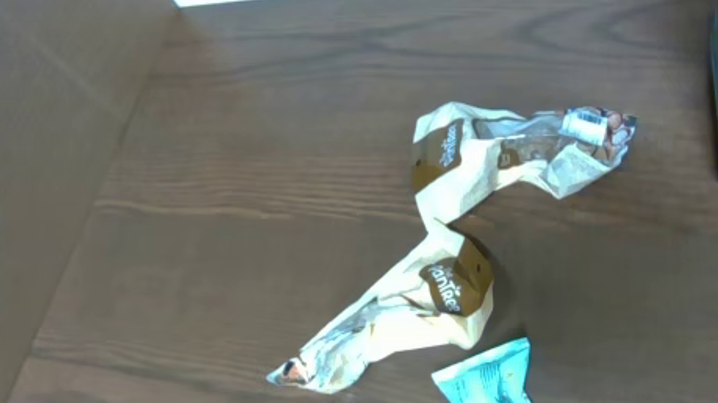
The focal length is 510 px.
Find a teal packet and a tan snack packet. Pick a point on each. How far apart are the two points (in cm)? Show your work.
Teal packet: pixel (481, 383), depth ~ 39.7 cm
Tan snack packet: pixel (426, 308), depth ~ 43.3 cm
Gap in the image plane ~ 7.0 cm
Depth gap = 43.3 - 39.7 = 3.6 cm
Distance = sqrt(gap in the image plane**2 + depth gap**2) = sqrt(7.0**2 + 3.6**2) = 7.9 cm
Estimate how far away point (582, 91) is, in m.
0.53
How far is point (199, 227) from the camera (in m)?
0.59
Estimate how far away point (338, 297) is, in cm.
50.8
